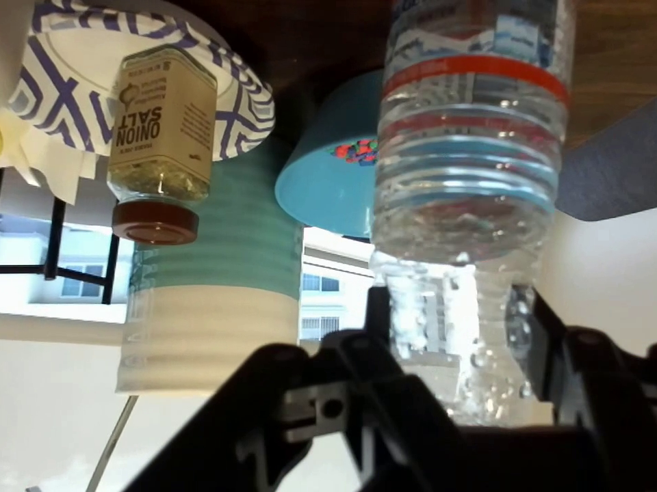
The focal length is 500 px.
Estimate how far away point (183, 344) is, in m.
0.305
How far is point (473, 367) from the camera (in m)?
0.149
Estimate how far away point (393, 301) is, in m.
0.157
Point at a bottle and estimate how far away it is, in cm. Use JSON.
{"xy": [480, 52], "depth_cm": 14.8}
